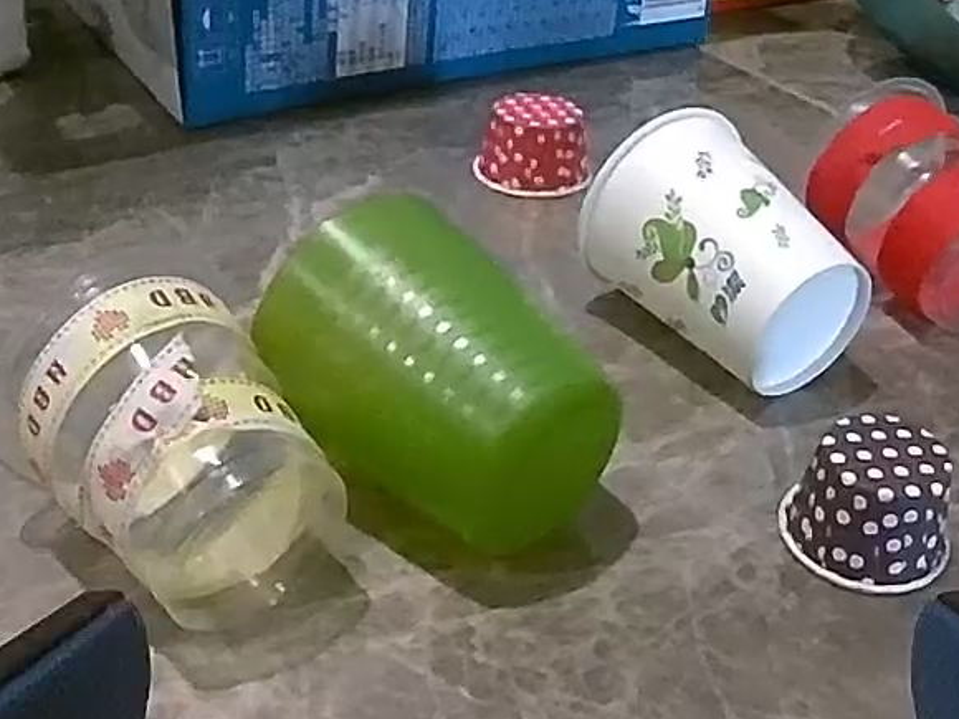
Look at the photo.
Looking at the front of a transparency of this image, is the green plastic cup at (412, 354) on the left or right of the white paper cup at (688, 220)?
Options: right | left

left

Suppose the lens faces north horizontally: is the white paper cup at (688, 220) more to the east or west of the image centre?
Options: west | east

east

